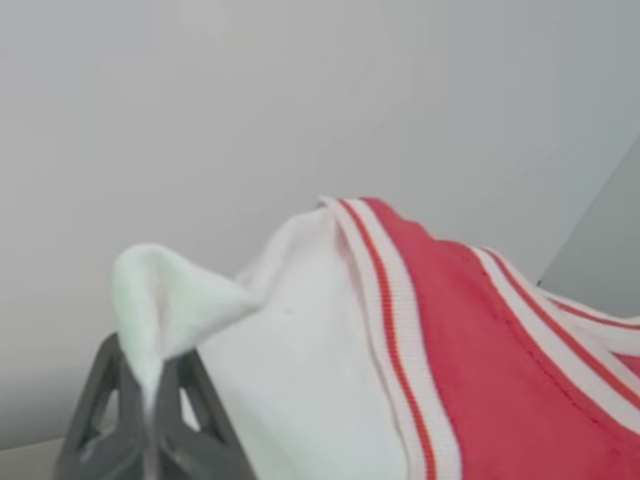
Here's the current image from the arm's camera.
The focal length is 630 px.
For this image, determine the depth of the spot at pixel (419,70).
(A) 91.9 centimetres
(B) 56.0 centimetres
(B) 56.0 centimetres
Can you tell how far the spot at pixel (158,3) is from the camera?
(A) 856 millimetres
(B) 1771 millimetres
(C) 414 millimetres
(C) 414 millimetres
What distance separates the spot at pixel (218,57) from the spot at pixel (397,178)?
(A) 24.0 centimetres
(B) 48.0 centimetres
(A) 24.0 centimetres
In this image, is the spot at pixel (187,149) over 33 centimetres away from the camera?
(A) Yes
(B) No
(A) Yes
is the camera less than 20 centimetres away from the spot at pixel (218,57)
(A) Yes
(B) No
(B) No
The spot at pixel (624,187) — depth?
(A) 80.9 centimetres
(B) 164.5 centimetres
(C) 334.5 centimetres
(A) 80.9 centimetres
